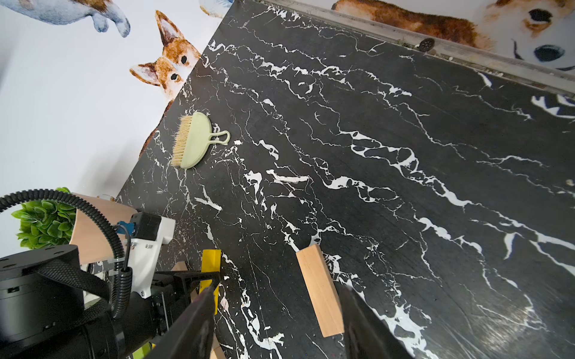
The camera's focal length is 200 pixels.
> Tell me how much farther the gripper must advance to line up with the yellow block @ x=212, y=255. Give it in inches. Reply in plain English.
Close to 6.6 in.
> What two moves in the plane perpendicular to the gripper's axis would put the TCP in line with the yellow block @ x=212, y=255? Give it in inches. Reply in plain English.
Shift 4.1 in to the left and 5.7 in down.
